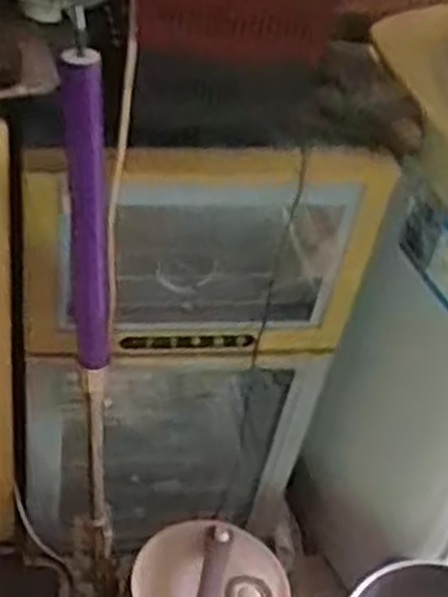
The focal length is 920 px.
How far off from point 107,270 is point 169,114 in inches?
7.82

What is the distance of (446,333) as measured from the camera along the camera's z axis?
1172 millimetres

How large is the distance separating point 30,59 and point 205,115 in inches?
7.86

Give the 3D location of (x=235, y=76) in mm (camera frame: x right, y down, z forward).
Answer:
(9, -220, 946)

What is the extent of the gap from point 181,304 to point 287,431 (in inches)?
12.54

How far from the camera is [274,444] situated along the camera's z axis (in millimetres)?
1376

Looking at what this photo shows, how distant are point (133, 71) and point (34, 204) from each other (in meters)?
0.187

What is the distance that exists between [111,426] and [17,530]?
266 mm

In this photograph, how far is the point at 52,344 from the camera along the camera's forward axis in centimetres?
113.6

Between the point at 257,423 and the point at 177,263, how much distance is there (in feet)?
1.216

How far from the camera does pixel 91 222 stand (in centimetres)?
101.0

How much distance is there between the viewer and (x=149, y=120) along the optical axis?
3.195ft

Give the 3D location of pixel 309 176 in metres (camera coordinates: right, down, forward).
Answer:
(0.089, -0.131, 1.025)

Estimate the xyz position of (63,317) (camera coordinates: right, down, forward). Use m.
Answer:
(-0.196, 0.024, 1.109)

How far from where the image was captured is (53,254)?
1.051m

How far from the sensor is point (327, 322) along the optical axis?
46.81 inches

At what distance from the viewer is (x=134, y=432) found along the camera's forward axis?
1625mm

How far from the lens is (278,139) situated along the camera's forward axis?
1.036 meters
